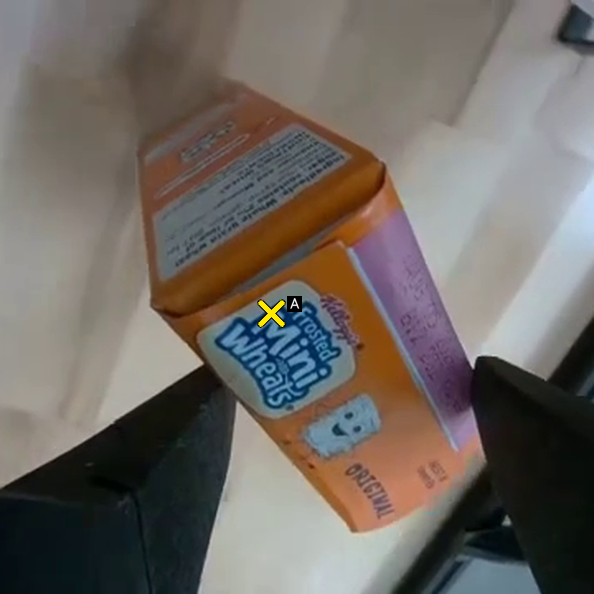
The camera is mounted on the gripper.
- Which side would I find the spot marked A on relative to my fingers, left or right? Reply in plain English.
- The answer is left.
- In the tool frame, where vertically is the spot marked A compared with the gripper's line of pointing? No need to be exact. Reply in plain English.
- About 23 mm up.
